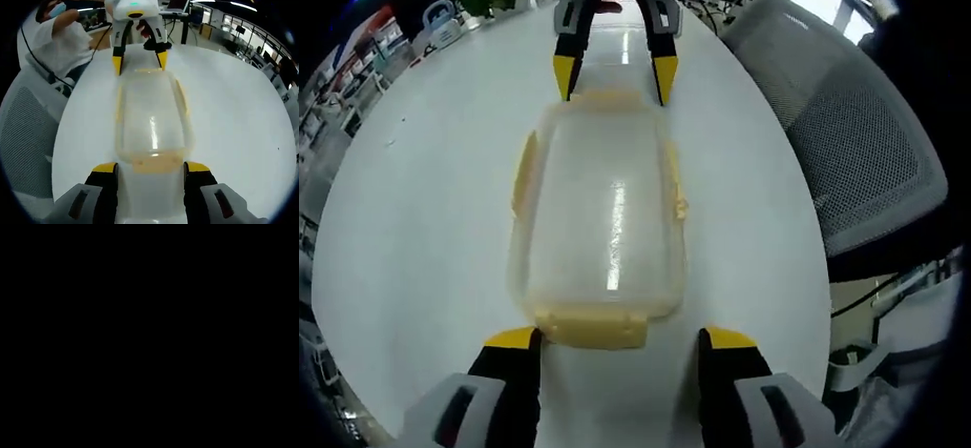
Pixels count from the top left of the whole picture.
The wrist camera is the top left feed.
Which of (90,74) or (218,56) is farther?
(218,56)

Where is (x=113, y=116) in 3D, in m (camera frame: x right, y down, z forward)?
(-0.060, 0.007, 0.164)

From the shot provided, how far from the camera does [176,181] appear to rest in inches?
4.25

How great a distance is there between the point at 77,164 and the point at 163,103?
18.3cm

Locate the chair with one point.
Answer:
(24, 135)

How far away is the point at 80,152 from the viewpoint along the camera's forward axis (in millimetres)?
129

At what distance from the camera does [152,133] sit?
5.79 inches

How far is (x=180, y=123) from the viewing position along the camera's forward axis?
0.155 meters

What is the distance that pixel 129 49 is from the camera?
318 millimetres

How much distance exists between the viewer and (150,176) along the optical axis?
114 millimetres

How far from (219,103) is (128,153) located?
0.649ft

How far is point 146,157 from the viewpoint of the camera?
12.7 cm

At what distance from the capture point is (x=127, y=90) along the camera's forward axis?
0.196 m

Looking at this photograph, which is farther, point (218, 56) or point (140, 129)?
point (218, 56)

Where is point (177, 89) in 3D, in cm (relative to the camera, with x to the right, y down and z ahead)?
(5.6, -4.5, 19.5)

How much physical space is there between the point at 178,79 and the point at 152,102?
8.8 cm

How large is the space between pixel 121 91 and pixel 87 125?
0.093 meters

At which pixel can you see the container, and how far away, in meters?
[150, 121], 0.158 meters

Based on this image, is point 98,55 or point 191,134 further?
point 98,55
